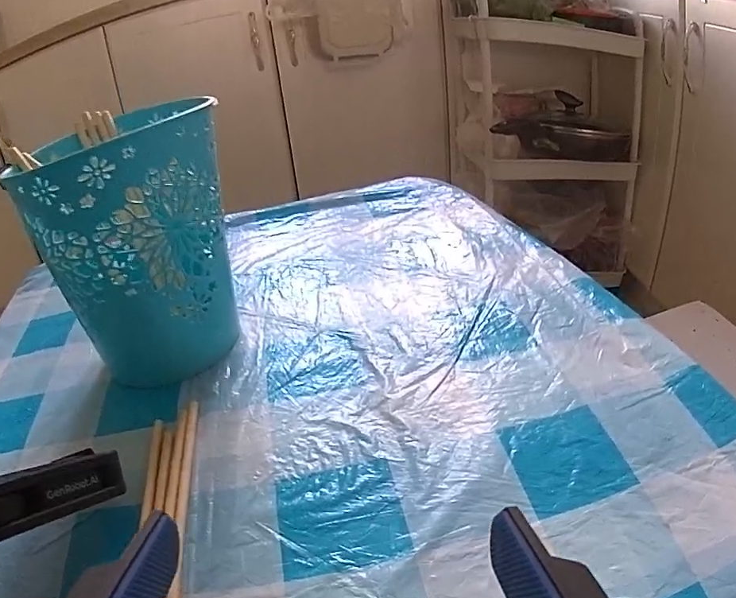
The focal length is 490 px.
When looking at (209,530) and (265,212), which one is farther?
(265,212)

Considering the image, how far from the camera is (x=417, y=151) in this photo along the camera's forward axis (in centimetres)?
113.3

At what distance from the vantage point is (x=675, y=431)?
0.212m

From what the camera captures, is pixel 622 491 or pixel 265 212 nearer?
pixel 622 491

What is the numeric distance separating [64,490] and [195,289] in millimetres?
147

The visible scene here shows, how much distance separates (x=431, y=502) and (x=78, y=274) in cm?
21.7

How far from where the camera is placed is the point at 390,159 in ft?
3.733

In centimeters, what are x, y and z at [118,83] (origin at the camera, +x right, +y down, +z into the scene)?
(-55.3, -52.7, 95.5)

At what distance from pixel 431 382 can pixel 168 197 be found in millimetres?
174

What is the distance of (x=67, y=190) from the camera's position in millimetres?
205

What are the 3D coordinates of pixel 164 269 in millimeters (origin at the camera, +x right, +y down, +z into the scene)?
(-110, -19, 252)

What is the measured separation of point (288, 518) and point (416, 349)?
0.438 ft

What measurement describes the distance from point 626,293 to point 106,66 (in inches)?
51.91

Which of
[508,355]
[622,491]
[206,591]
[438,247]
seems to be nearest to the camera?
[206,591]

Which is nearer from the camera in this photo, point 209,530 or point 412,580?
point 412,580

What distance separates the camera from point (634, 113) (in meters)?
0.886

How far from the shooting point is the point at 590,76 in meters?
1.016

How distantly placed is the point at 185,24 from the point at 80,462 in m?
1.055

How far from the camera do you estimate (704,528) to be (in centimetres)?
16.2

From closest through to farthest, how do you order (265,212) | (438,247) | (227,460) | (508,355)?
(227,460) → (508,355) → (438,247) → (265,212)

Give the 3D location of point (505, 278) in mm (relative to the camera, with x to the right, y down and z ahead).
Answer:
(102, -17, 358)

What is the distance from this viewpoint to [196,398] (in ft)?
0.907

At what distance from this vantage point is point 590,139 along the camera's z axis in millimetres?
870
